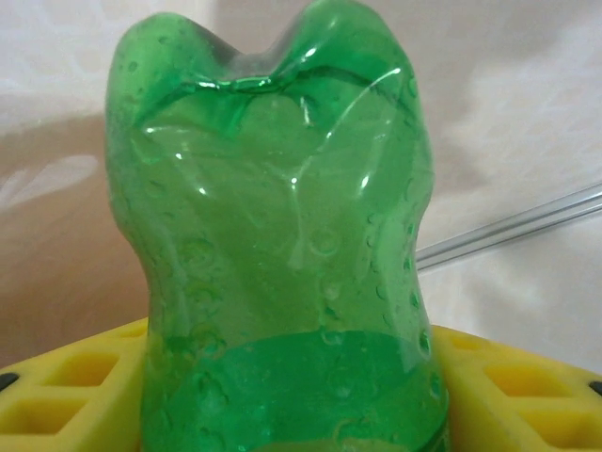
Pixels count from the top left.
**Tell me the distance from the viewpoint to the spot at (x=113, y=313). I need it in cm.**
around 33.0 cm

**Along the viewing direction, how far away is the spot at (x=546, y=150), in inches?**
around 18.2 in

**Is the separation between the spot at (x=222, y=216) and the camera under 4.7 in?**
yes

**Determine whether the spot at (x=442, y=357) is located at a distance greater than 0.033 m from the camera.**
yes

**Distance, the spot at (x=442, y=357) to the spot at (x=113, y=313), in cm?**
around 32.9 cm

